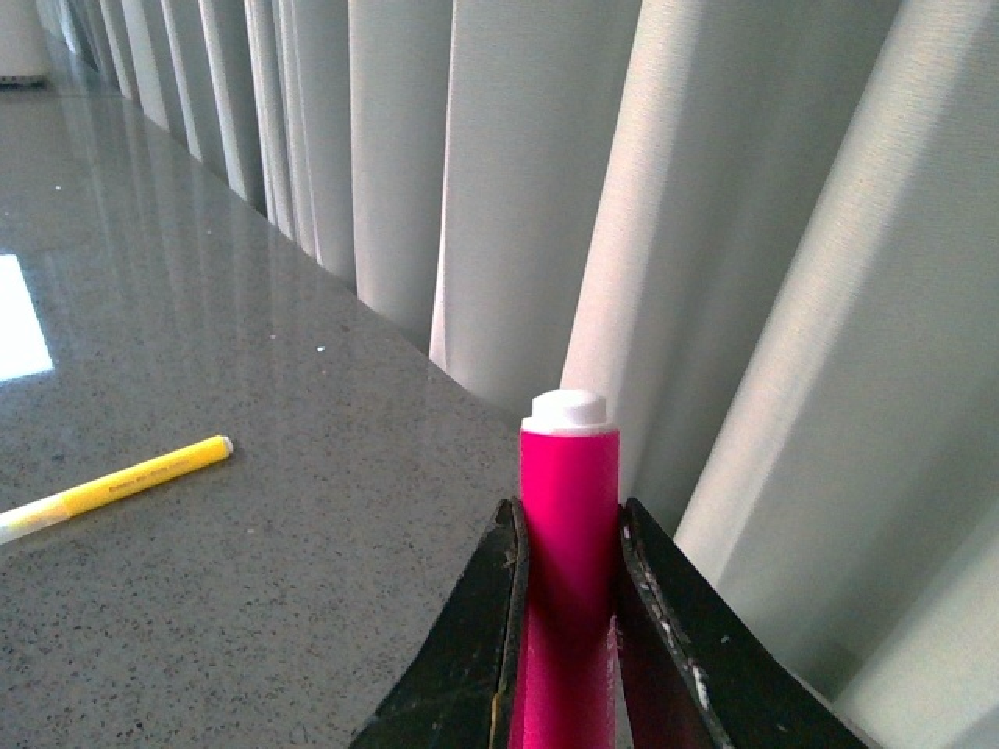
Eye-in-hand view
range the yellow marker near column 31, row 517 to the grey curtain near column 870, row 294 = 44 cm
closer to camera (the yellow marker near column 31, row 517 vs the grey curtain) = The grey curtain
